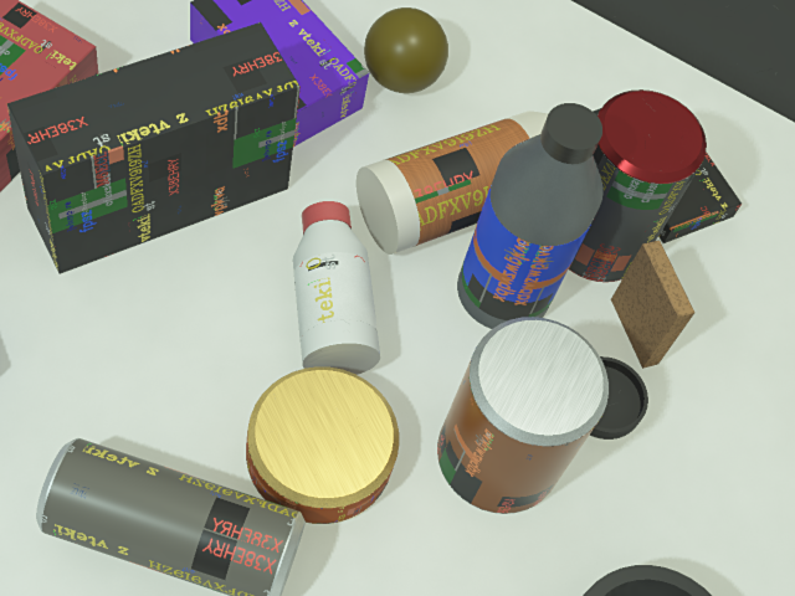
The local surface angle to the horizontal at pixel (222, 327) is 0 deg.
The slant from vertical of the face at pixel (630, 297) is 0 deg.
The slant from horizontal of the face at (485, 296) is 90 deg.
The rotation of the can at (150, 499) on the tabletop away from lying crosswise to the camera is 17 deg.
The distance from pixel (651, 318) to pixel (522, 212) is 130mm.
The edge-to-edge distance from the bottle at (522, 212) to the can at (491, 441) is 47mm.
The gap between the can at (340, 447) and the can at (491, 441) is 26mm.
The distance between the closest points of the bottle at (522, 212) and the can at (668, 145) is 12mm.
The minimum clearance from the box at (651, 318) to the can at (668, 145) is 10mm.
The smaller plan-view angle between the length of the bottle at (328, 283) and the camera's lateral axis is 83 deg.
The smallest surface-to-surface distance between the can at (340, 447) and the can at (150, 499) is 4mm.
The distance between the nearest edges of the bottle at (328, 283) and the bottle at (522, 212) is 59mm.
